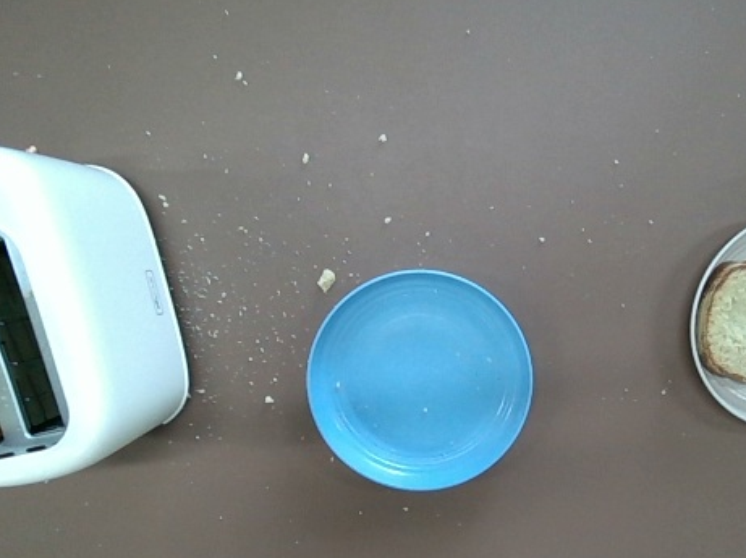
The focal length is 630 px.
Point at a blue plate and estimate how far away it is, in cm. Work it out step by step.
Location: (418, 361)
Endpoints: (308, 380), (531, 380)
Apparent span = 531 - 308 = 223 px
Actual span ≈ 19.6 cm
Depth = focal length × actual span / apparent span = 630 × 19.6 / 223 = 55.4 cm
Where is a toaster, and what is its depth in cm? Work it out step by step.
Location: (41, 240)
Endpoints: (20, 151), (74, 472)
Apparent span = √((74 - 20)² + (472 - 151)²) = 326 px
Actual span ≈ 21.2 cm
Depth = focal length × actual span / apparent span = 630 × 21.2 / 326 = 41.0 cm
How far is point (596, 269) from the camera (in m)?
0.558
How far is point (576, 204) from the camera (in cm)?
54.8
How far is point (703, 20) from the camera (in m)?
0.525
